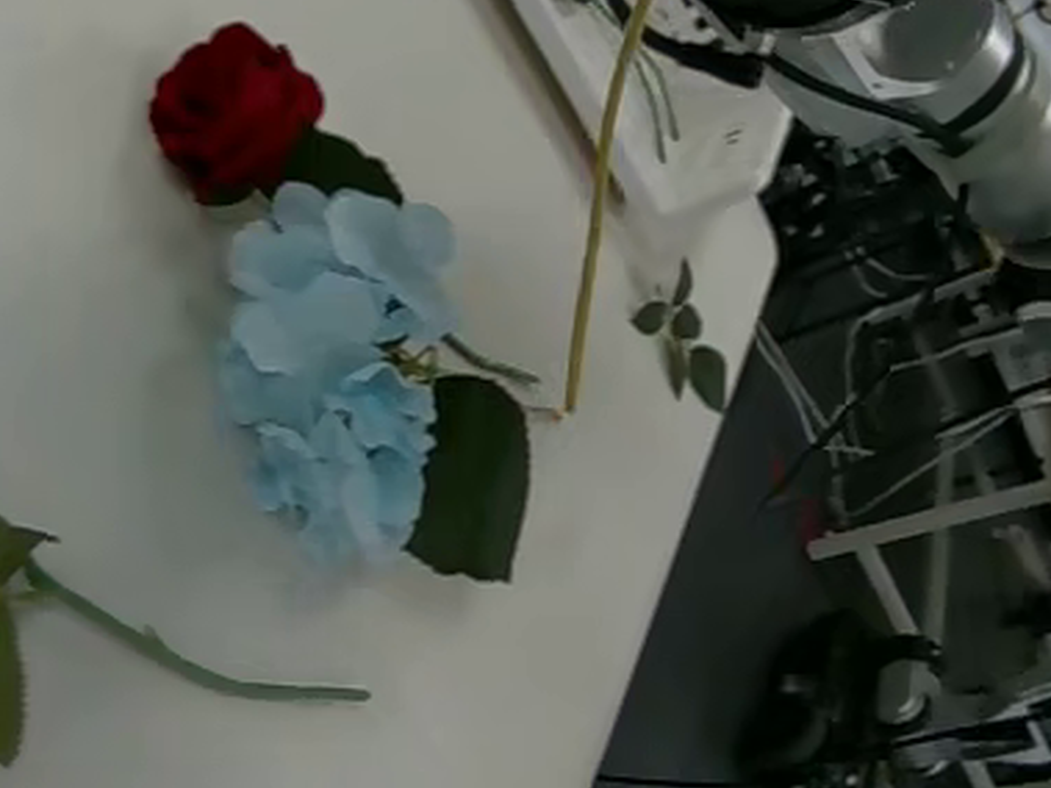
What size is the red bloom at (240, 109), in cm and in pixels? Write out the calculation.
True size ≈ 7.4 cm
Opposite edges: (179, 171), (291, 59)
Size in pixels = √((291 - 179)² + (171 - 59)²) = 158 px
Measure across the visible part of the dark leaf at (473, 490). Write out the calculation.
True size ≈ 8.9 cm
Opposite edges: (459, 573), (491, 384)
Size in pixels = √((491 - 459)² + (573 - 384)²) = 192 px
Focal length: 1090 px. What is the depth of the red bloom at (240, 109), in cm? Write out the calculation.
Depth = focal length × true size / size in pixels = 1090 × 7.4 / 158 = 51.1 cm
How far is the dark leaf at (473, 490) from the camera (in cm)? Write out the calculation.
Depth = focal length × true size / size in pixels = 1090 × 8.9 / 192 = 50.5 cm
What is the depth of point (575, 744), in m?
0.636
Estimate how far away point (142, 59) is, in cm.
51.9
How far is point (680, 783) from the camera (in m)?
2.206
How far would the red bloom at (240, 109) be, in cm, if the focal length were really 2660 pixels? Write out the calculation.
Depth = focal length × true size / size in pixels = 2660 × 7.4 / 158 = 124.6 cm
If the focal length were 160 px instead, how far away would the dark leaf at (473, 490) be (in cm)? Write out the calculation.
Depth = focal length × true size / size in pixels = 160 × 8.9 / 192 = 7.4 cm
